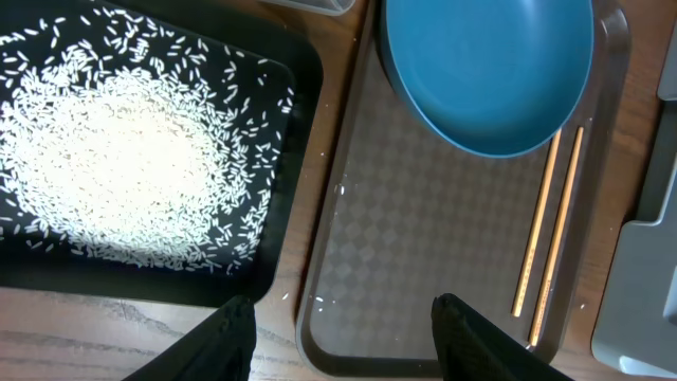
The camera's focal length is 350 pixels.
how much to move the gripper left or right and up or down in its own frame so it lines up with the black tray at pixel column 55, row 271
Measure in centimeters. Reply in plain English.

Aligning the claw with the black tray at pixel column 55, row 271 in the gripper frame takes 17.6 centimeters left and 6.5 centimeters down.

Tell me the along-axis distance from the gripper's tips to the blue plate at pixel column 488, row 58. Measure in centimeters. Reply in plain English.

To be level with the blue plate at pixel column 488, row 58, the gripper must still advance 26.7 centimeters.

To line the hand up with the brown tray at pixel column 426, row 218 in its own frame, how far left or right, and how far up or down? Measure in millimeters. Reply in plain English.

The sideways and vertical offset from the gripper's axis to the brown tray at pixel column 426, row 218 is 78 millimeters right and 88 millimeters down.

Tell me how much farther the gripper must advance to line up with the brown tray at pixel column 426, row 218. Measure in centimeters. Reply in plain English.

The forward distance from the fingertips along the tool axis to the brown tray at pixel column 426, row 218 is 20.0 centimeters.

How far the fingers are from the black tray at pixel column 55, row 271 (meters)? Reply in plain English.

The gap from the gripper tips to the black tray at pixel column 55, row 271 is around 0.210 meters.

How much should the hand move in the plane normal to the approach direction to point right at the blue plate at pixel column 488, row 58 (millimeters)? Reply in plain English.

The in-plane displacement from the gripper axis to the blue plate at pixel column 488, row 58 amounts to 136 millimeters right and 43 millimeters up.

